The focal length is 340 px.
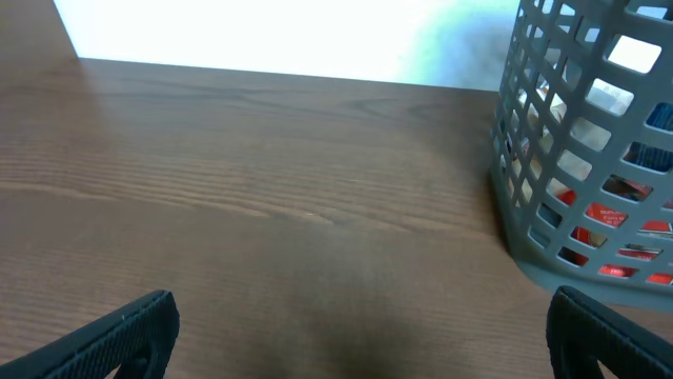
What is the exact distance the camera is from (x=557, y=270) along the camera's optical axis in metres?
0.259

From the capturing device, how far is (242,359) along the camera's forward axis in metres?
0.229

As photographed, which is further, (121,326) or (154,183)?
(154,183)

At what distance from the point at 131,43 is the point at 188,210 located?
1.489ft

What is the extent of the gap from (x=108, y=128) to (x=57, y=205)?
0.149m

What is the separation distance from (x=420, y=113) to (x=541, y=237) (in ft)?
0.989

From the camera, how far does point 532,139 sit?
25.5 cm

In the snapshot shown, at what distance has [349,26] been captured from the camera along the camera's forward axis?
1.809ft

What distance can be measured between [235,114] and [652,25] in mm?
446

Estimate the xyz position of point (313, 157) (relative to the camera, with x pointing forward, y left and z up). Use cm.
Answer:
(41.4, 3.0, 4.0)

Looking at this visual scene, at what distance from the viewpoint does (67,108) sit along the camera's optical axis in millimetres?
482

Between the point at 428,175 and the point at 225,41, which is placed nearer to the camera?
the point at 428,175

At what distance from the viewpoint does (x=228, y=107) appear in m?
0.502

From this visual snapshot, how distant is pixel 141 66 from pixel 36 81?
0.155 metres

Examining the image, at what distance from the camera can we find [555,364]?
3.43 inches

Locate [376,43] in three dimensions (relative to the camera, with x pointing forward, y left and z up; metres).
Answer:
(0.563, -0.063, 0.242)

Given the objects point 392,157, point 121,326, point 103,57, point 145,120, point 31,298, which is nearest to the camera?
point 121,326

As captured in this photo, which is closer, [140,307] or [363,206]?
[140,307]

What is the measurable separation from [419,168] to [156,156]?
31.2 centimetres

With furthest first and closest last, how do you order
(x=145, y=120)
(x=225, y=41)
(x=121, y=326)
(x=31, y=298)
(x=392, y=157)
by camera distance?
1. (x=225, y=41)
2. (x=145, y=120)
3. (x=392, y=157)
4. (x=31, y=298)
5. (x=121, y=326)

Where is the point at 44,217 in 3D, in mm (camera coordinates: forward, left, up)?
(320, 279, -26)

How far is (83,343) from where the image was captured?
64 millimetres

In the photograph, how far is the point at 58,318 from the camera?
244mm
